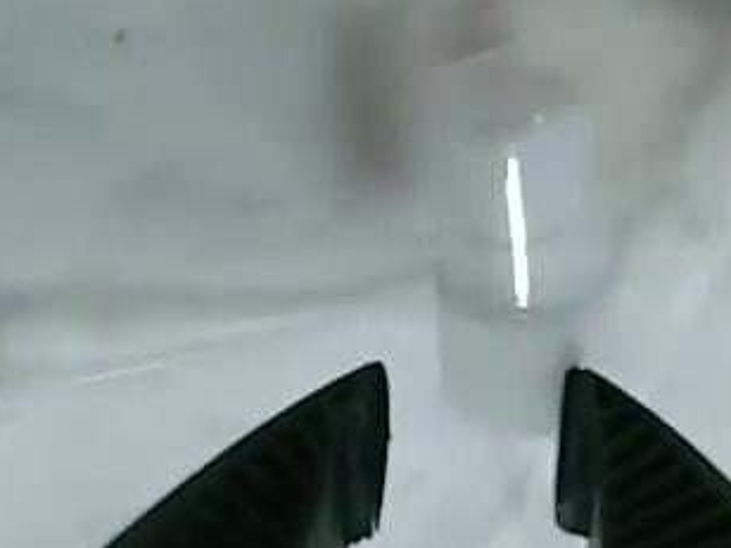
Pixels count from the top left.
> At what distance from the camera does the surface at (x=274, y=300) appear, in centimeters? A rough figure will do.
15 cm
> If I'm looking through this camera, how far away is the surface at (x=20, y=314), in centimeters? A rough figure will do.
16 cm
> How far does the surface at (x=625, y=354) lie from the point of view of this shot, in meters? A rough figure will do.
0.15 m
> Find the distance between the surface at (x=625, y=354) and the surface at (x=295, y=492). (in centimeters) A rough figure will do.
6 cm
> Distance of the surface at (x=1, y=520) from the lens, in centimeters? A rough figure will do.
17 cm
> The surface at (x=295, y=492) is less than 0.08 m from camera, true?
no
